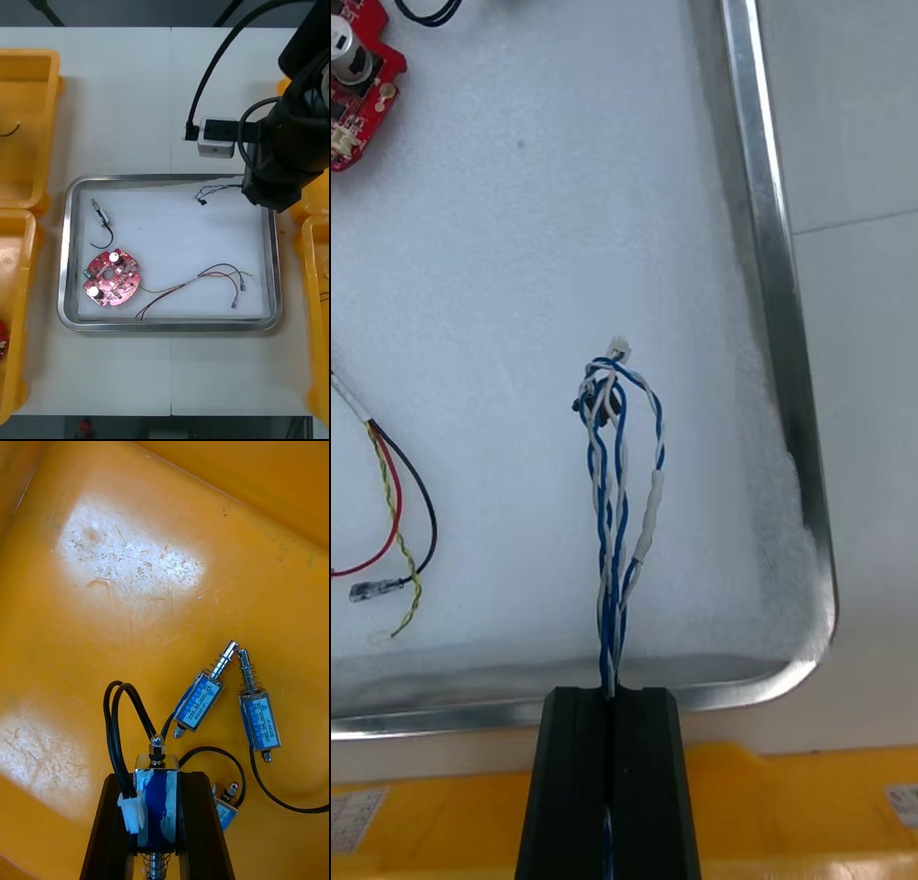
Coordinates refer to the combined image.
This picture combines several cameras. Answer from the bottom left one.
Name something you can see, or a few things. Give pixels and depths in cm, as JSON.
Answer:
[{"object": "yellow bin", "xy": [226, 579], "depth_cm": 14.8}]

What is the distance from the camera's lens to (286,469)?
113 mm

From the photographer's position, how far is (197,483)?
0.144 m

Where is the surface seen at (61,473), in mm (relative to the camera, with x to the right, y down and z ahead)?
(-55, -104, 154)

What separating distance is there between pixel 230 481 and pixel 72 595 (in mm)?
104

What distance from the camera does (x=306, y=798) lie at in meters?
0.153

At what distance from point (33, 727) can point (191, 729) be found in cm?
10.0

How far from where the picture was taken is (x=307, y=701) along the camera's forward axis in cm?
14.8

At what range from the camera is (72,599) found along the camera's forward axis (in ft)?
0.522

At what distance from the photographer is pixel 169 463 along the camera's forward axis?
14.5cm

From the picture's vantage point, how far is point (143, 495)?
5.87 inches

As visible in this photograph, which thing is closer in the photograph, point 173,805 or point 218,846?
point 218,846

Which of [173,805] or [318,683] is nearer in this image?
[173,805]

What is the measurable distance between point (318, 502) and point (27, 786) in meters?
0.228

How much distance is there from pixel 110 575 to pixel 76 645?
0.046 m

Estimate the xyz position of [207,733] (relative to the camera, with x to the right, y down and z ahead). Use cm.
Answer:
(2.9, 4.6, 15.6)

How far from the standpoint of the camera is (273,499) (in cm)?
13.0

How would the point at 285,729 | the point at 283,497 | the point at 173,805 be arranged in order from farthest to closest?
the point at 285,729, the point at 283,497, the point at 173,805
